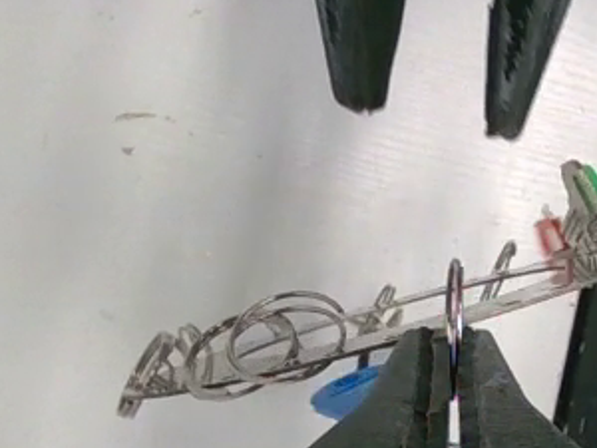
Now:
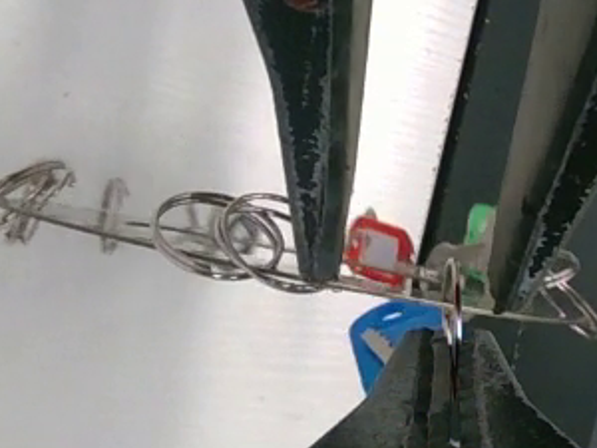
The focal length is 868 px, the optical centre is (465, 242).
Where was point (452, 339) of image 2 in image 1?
on the gripper
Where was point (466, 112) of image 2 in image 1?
out of view
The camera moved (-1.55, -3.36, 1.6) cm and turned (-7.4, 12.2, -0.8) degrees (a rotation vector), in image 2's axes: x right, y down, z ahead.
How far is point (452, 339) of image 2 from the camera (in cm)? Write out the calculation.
Match in image 1: it moves with the camera, so can't triangulate
Depth ~ 13.5 cm
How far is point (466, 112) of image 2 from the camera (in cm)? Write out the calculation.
Match in image 1: out of view, so can't triangulate
Depth ~ 43.9 cm
